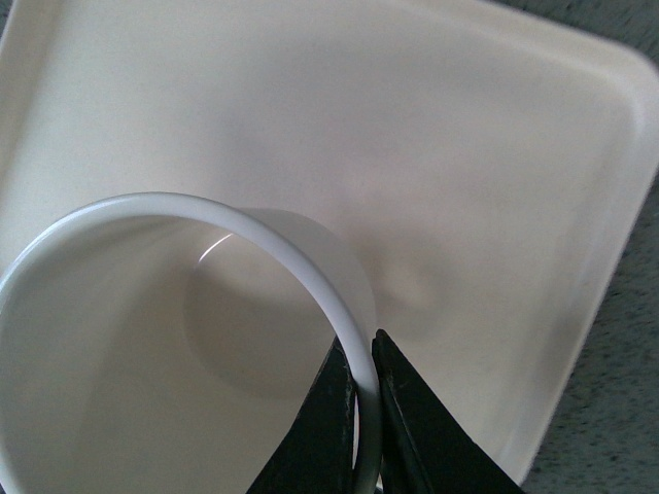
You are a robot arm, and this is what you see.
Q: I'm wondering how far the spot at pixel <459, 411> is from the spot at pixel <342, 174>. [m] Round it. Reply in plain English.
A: The distance is about 0.12 m.
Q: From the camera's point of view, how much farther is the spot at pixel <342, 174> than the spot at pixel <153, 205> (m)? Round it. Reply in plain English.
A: Just about 0.11 m.
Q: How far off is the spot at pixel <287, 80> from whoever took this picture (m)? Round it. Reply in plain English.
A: Looks like 0.20 m.
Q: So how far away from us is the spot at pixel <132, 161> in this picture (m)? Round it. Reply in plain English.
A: About 0.20 m from the camera.
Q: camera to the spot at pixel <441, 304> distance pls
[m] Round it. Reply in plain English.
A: 0.19 m, roughly.
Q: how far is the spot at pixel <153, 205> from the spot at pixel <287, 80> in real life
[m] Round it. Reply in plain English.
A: ~0.14 m
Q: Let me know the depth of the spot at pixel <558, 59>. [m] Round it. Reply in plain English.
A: 0.19 m, roughly.
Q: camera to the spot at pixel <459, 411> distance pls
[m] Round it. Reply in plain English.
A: About 0.19 m.
